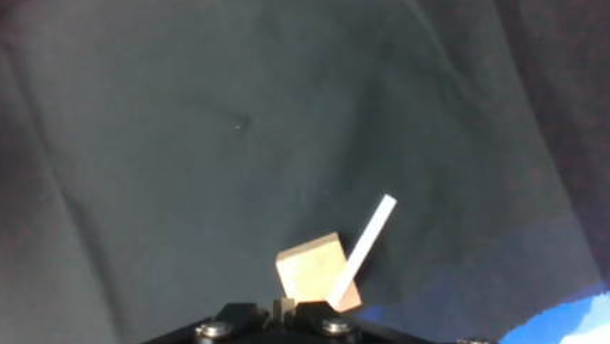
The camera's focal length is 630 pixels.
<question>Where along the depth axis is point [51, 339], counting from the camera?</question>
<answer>31.5 centimeters</answer>
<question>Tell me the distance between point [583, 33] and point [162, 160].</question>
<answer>21.1 centimeters</answer>
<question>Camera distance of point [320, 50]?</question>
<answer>30.8 centimeters</answer>
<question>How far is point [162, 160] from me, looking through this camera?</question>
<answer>31.1 centimeters</answer>
